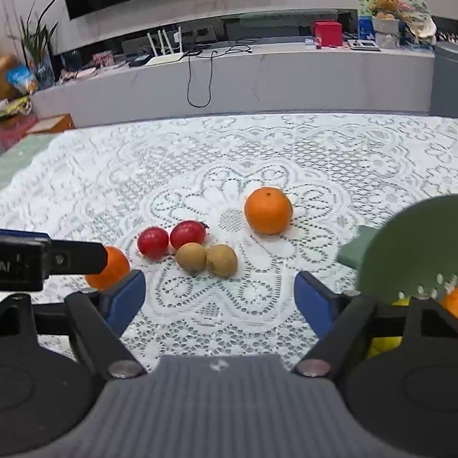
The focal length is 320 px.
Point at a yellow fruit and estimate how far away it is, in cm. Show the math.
Position in the image: (190, 256)
Opposite edges: (175, 257), (206, 257)
Span in pixels = 206 - 175 = 31 px
Actual span ≈ 2.8 cm
Distance = focal length × actual span / span in pixels = 320 × 2.8 / 31 = 28.9 cm
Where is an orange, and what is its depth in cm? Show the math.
Position in the image: (268, 210)
Opposite edges: (244, 210), (292, 210)
Span in pixels = 292 - 244 = 48 px
Actual span ≈ 4.6 cm
Distance = focal length × actual span / span in pixels = 320 × 4.6 / 48 = 30.7 cm
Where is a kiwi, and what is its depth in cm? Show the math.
Position in the image: (221, 258)
Opposite edges: (221, 244), (221, 277)
Span in pixels = 277 - 244 = 33 px
Actual span ≈ 2.9 cm
Distance = focal length × actual span / span in pixels = 320 × 2.9 / 33 = 28.1 cm
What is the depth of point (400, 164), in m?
0.371
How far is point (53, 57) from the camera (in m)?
1.887
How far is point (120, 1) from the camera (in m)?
1.496
